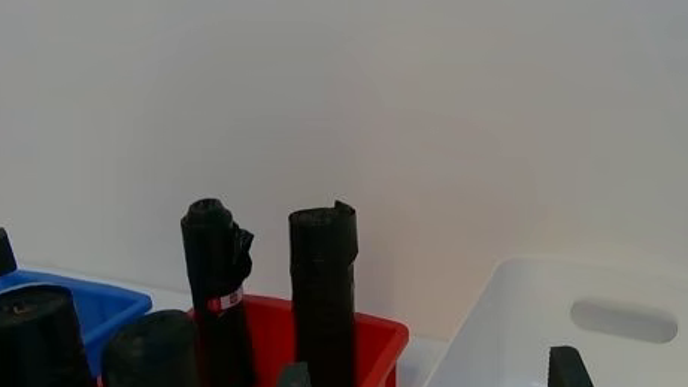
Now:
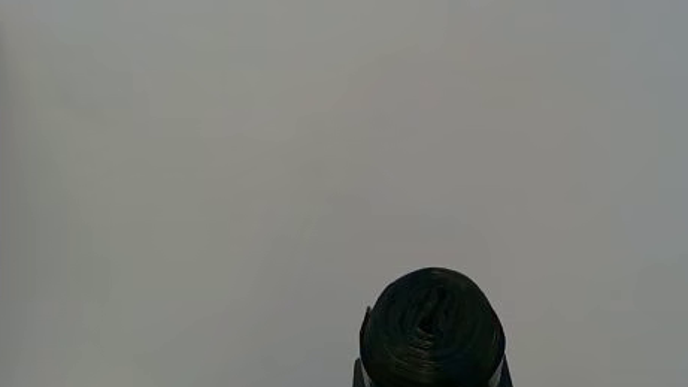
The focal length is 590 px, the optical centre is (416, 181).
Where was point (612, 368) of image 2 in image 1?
[488, 43]
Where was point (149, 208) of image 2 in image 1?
[20, 1]
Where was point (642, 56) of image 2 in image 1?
out of view
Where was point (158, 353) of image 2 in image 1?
[67, 149]
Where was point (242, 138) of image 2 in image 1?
out of view
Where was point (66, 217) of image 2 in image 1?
out of view
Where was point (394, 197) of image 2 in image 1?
out of view
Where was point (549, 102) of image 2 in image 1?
out of view
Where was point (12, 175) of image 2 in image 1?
out of view
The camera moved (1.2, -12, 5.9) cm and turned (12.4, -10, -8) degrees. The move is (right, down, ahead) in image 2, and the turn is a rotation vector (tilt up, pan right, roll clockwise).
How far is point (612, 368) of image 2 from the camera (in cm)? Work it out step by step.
Match in image 1: (488, 43)
Lens distortion: small
Without the rotation = (488, 43) rotated by (-12.4, 10, 8) degrees = (603, 189)
Disparity in y = 189 - 368 = -179 px
Pixels from centre = 189 - 181 = 8 px
Depth = (focal length · move down - pixels from centre · move ahead) / disparity = (590 · (-12) - 8 · 5.9) / (-179) = (-7080 - 47.2) / (-179) = -7127.2 / (-179) = 39.8 cm
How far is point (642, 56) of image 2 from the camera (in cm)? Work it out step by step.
Match in image 1: out of view, so can't triangulate
Depth ≈ 37.2 cm
